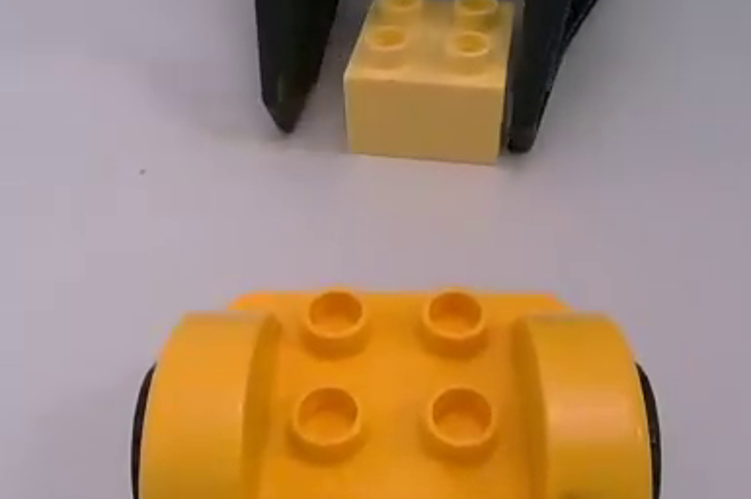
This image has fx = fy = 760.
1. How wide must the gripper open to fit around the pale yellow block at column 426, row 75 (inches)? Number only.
1.2
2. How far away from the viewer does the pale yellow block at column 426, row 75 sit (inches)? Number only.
5.9
